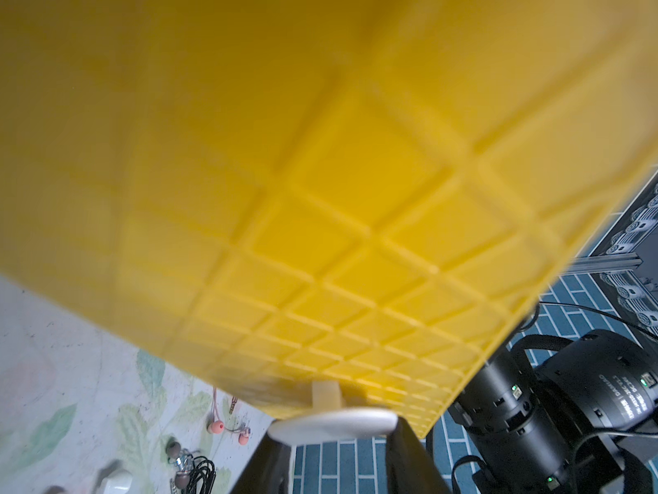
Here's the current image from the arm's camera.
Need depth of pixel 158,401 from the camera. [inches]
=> 9.4 inches.
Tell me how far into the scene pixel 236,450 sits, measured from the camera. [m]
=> 0.351 meters.
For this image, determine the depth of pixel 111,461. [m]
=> 0.191 meters.
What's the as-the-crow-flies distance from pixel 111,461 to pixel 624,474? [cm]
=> 33.7 centimeters.
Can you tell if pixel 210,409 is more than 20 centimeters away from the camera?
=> Yes.
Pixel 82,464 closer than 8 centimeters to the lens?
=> No.
